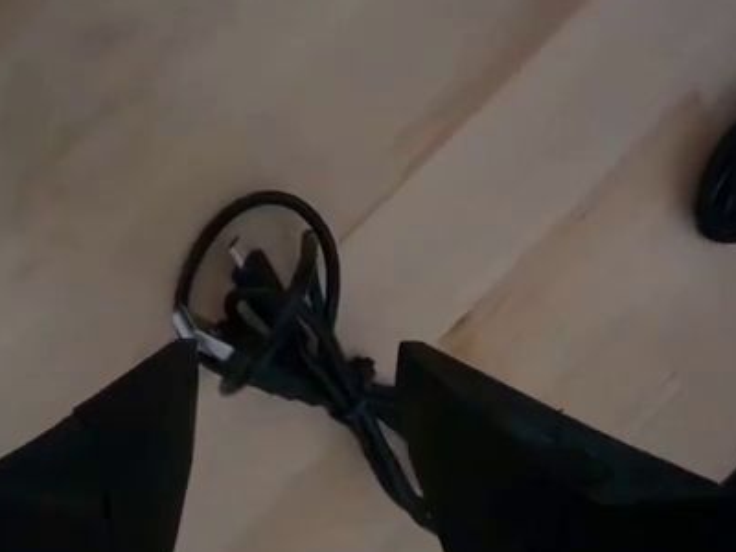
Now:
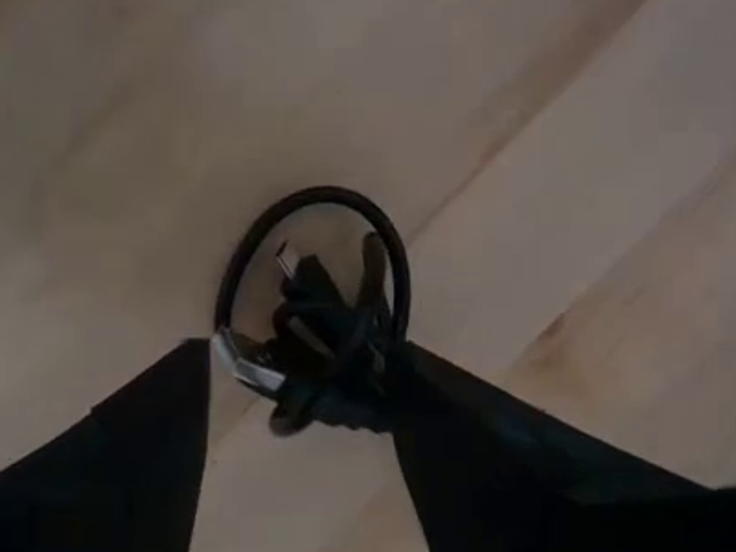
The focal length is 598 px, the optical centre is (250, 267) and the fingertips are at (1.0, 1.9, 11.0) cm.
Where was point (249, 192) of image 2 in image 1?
[207, 193]
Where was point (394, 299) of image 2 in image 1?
[327, 286]
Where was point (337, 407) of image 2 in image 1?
[275, 378]
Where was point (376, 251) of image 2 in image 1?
[311, 244]
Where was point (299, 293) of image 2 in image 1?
[246, 280]
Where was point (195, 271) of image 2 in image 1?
[159, 259]
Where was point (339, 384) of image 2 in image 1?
[276, 356]
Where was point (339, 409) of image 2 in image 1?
[276, 380]
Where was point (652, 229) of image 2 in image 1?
[543, 237]
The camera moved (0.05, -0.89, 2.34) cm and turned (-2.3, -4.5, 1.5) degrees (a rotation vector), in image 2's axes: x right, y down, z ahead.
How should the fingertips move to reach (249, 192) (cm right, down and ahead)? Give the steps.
In image 1: (207, 193)
Lens distortion: small
Without the rotation = (207, 193) rotated by (2.3, 4.5, -1.5) degrees = (252, 169)
Shift in y = 169 − 192 = -23 px
Pixels from centre = 169 − 267 = -98 px
Depth = (focal length × move down − pixels from centre × move ahead) ÷ shift = (598 × (-0.89) − (-98) × 2.34) ÷ (-23) = (-532.22 − (-229.32)) ÷ (-23) = -302.9 ÷ (-23) = 13.2 cm
Right of the camera = (x − centre x) × depth ÷ focal length = (249 − 250) × 13.2 ÷ 598 = 0.0 cm
Down from the camera = (y − centre y) × depth ÷ focal length = (192 − 267) × 13.2 ÷ 598 = -1.7 cm
Offset = (right, down, depth) − fingertips = (0.0, -1.7, 13.2) − (1.0, 1.9, 11.0) = (-1.0, -3.6, 2.2) cm
Would closing now pinch that exact spot? no
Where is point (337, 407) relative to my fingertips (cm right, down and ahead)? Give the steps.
In image 1: (275, 378)
Lens distortion: small
Without the rotation = (275, 378) rotated by (2.3, 4.5, -1.5) degrees = (325, 353)
Shift in y = 353 − 407 = -54 px
Pixels from centre = 353 − 267 = 86 px
Depth = (focal length × move down − pixels from centre × move ahead) ÷ shift = (598 × (-0.89) − 86 × 2.34) ÷ (-54) = (-532.22 − 201.24) ÷ (-54) = -733.46 ÷ (-54) = 13.6 cm
Right of the camera = (x − centre x) × depth ÷ focal length = (337 − 250) × 13.6 ÷ 598 = 2.0 cm
Down from the camera = (y − centre y) × depth ÷ focal length = (407 − 267) × 13.6 ÷ 598 = 3.2 cm
Offset = (right, down, depth) − fingertips = (2.0, 3.2, 13.6) − (1.0, 1.9, 11.0) = (1.0, 1.3, 2.6) cm
Would closing now pinch that exact spot? no
